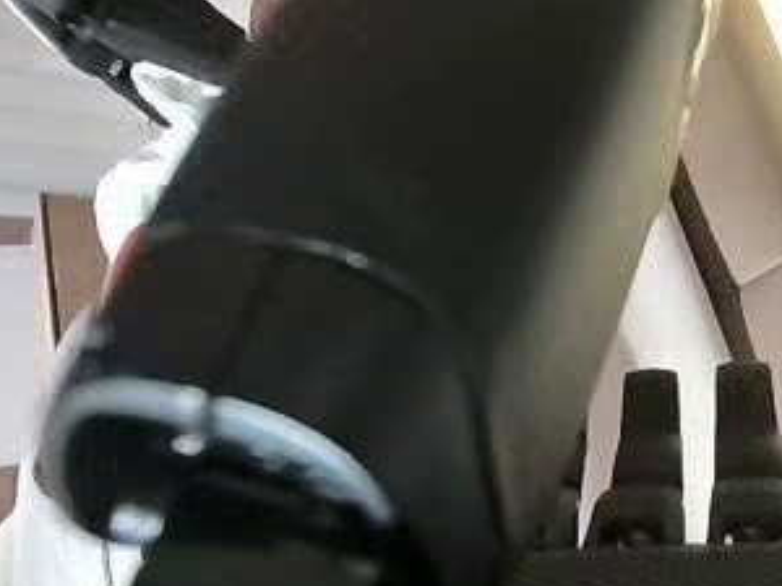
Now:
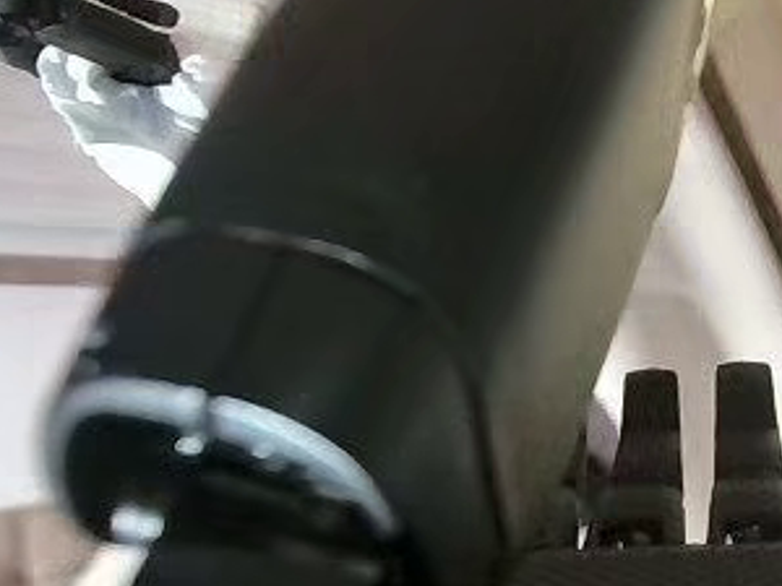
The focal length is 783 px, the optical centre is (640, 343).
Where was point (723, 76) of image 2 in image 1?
hidden
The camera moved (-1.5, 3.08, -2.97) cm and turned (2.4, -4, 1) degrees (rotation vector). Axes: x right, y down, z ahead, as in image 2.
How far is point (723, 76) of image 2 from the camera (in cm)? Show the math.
Same point in image 1: hidden, so can't triangulate
Depth by eye ≈ 67.1 cm
